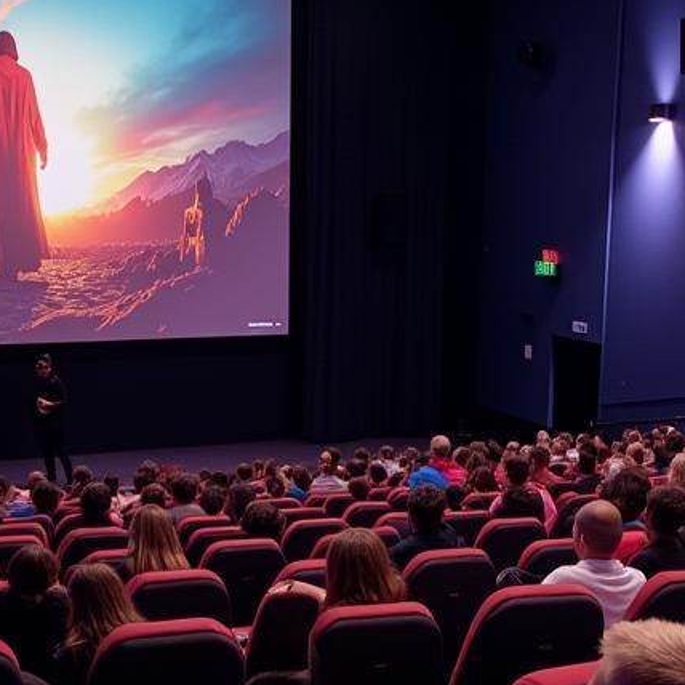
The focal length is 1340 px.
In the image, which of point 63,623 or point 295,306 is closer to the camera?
point 63,623

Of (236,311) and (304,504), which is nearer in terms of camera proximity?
(304,504)

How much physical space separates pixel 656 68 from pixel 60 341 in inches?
277

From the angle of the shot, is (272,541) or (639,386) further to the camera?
(639,386)

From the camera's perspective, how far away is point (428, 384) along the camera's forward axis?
687 inches

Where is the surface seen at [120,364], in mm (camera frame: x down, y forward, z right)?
(259, 15520, -2559)

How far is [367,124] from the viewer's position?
55.0 ft

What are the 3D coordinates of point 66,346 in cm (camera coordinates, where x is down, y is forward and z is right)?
(6, 1504, -308)

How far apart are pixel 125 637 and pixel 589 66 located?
44.1 feet

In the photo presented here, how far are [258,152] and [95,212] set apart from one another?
2185 millimetres

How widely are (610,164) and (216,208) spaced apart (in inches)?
177

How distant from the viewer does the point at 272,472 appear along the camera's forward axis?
9.76 meters

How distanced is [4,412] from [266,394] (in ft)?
10.8

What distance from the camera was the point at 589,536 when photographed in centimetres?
433

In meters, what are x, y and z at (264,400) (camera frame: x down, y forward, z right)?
(0.73, 16.51, -0.96)

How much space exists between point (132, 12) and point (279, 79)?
1.92 m

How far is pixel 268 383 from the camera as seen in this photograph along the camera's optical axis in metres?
16.5

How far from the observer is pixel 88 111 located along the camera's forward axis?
14840mm

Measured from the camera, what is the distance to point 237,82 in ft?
51.7

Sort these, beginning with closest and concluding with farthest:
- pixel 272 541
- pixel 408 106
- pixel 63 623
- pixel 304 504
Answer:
pixel 63 623
pixel 272 541
pixel 304 504
pixel 408 106

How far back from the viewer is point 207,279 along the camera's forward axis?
627 inches

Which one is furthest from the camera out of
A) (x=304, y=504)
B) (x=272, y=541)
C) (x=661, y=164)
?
(x=661, y=164)

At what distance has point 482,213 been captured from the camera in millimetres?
17573
